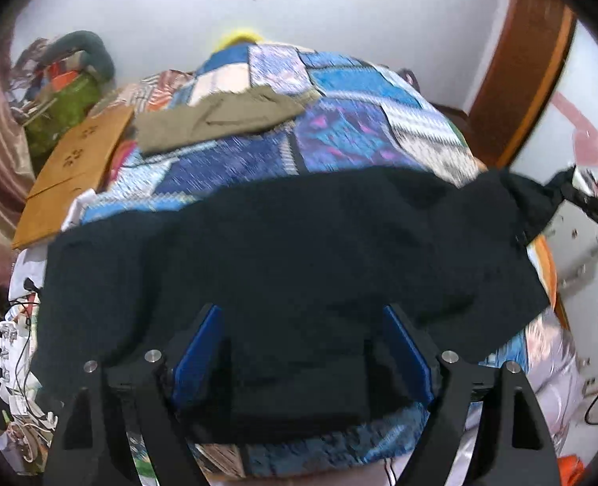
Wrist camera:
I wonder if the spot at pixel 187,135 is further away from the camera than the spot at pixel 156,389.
Yes

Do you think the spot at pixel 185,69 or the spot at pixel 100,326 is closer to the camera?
The spot at pixel 100,326

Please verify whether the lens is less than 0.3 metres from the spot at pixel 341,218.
Yes

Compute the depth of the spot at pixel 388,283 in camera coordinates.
0.149 metres

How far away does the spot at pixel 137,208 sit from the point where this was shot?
0.255 metres

